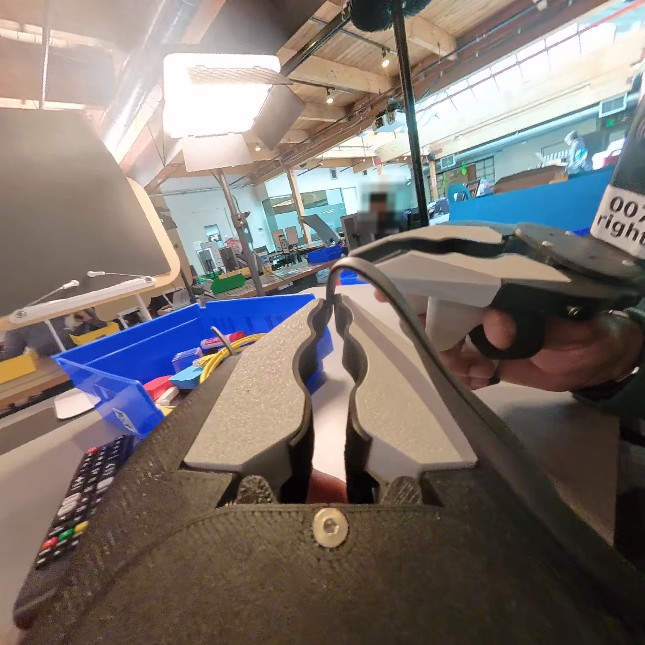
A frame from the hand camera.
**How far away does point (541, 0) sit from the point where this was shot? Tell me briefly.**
Measured from the camera, point (541, 0) is 3781 millimetres away.

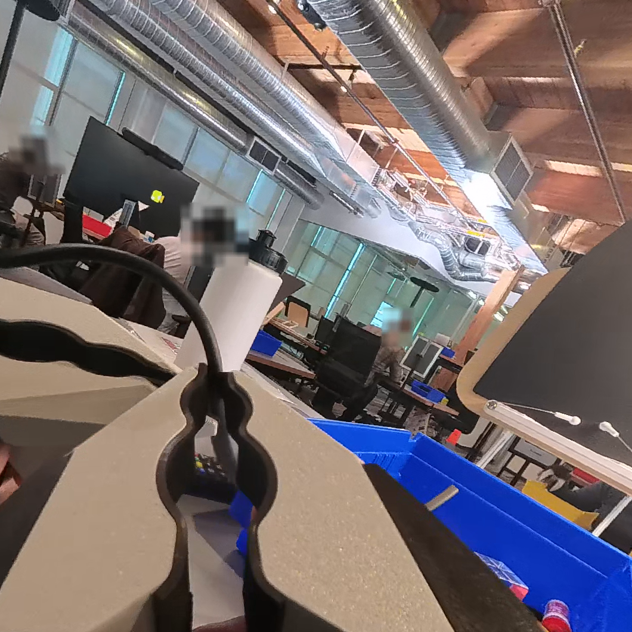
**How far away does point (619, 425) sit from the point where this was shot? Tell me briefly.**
Measured from the camera, point (619, 425) is 614 millimetres away.

